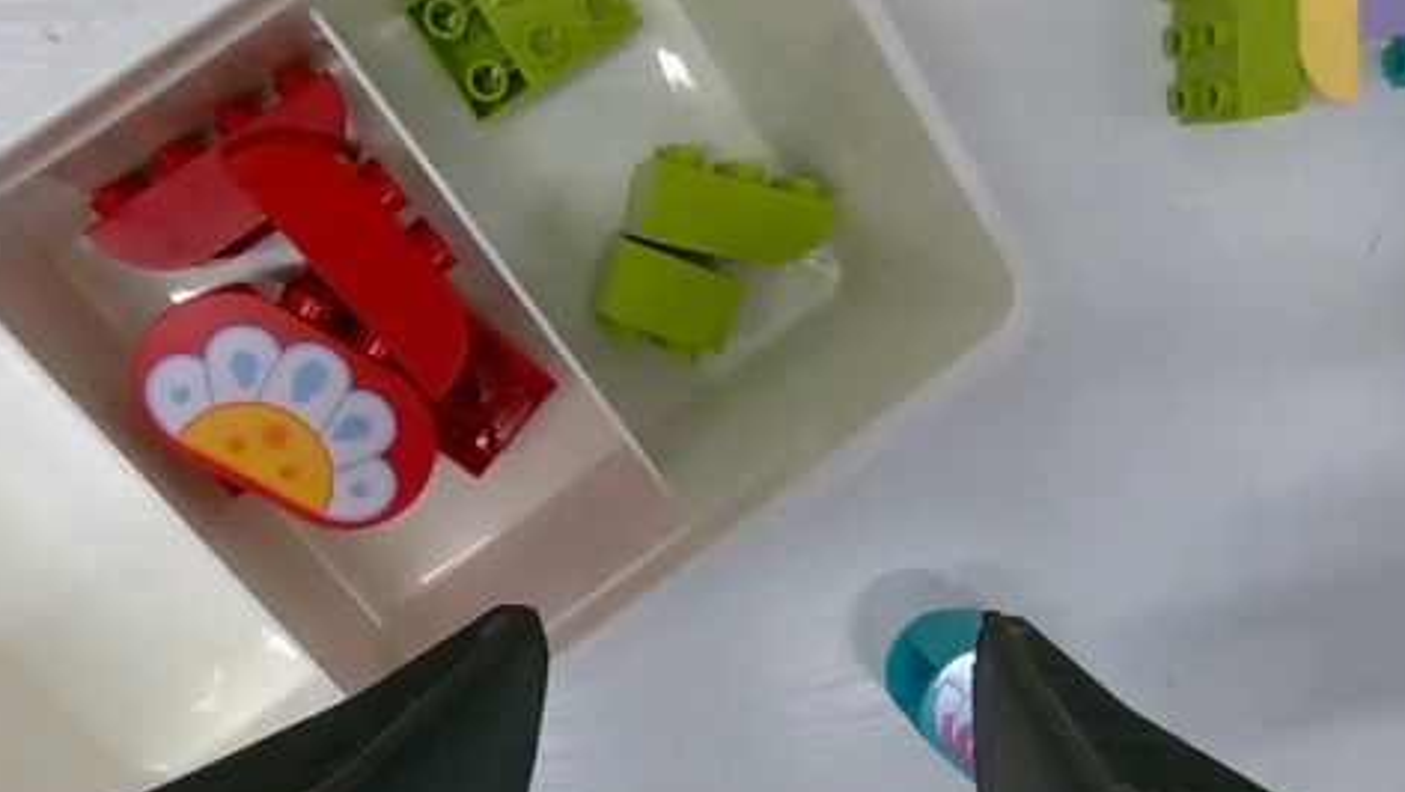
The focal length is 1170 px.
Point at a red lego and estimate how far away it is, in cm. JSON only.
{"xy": [174, 215], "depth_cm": 25.2}
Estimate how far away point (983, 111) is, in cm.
33.4
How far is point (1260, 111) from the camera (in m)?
0.322
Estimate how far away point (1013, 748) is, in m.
0.113
